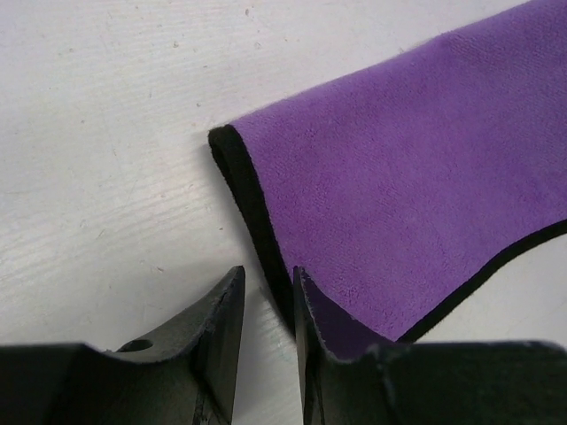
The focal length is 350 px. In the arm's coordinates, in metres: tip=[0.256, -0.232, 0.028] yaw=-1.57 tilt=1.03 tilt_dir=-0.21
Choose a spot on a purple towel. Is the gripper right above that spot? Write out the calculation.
Purple towel: at (402, 177)
Where the gripper would land: (261, 272)
Error right in the image ≈ 0.082 m
Error up in the image ≈ 0.053 m
Image right, in the arm's axes = (cos(yaw), sin(yaw)) = (cos(-1.57), sin(-1.57)) = (0.001, -1.000)
Image up, in the arm's axes = (-sin(yaw), cos(yaw)) = (1.000, 0.001)
Move = error right * image right + error up * image up = 0.082 * (0.001, -1.000) + 0.053 * (1.000, 0.001) = (0.053, -0.082) m
New position = tip + move = (0.256, -0.232) + (0.053, -0.082) = (0.309, -0.314) m
Distance to move = sqrt(0.053^2 + (-0.082)^2) = 0.098 m
Lined up (within 0.02 m)? 0.098 >= 0.02, so no
